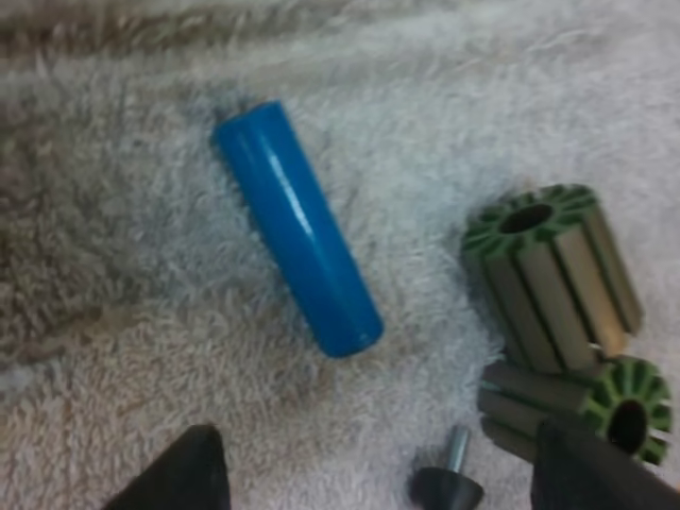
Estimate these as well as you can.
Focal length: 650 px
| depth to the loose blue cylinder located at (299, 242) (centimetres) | 15.5 |
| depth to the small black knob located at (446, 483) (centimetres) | 18.5 |
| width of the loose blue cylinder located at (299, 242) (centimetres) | 1.7 |
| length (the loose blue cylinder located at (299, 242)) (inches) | 2.5 |
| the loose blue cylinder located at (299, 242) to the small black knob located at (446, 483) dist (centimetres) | 8.4 |
